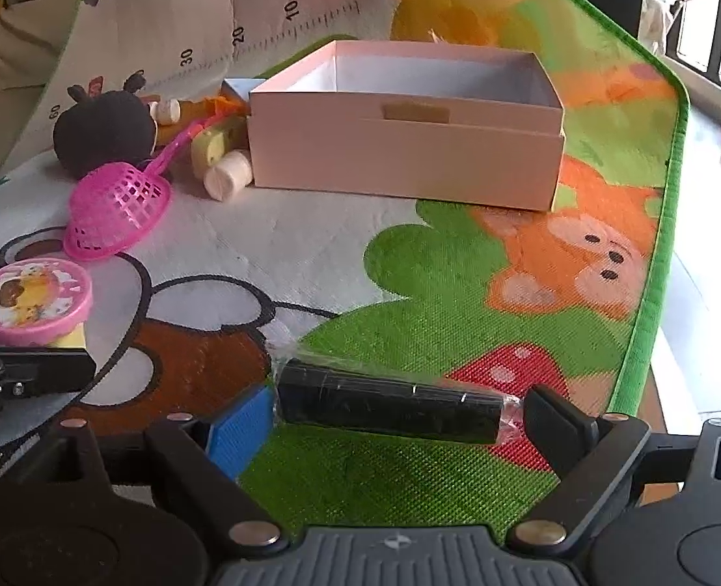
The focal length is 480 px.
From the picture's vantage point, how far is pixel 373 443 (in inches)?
6.65

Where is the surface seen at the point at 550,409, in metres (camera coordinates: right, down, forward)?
(0.046, 0.029, 0.110)

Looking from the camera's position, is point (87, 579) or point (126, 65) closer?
point (87, 579)

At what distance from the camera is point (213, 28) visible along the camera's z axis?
662mm

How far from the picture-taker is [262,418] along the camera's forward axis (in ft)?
0.408

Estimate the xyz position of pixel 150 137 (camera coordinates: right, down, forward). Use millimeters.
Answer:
(-170, -123, 350)

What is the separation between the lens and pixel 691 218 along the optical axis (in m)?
1.350

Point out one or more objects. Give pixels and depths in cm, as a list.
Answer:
- play mat (456, 253): 26.4 cm
- black wrapped cylinder (388, 409): 13.5 cm
- pink box (404, 142): 28.9 cm

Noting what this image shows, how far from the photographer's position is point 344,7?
1.854ft

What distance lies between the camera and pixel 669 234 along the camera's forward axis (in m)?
0.269

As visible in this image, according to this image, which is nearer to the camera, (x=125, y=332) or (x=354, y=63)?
(x=125, y=332)

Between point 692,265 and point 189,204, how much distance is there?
53.01 inches

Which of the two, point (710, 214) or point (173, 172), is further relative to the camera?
point (710, 214)

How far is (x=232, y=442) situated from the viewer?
4.18 inches

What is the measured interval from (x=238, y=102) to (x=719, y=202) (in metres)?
1.809

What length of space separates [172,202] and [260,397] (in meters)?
0.241

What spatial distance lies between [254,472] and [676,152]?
424 millimetres

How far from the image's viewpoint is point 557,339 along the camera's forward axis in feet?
0.685
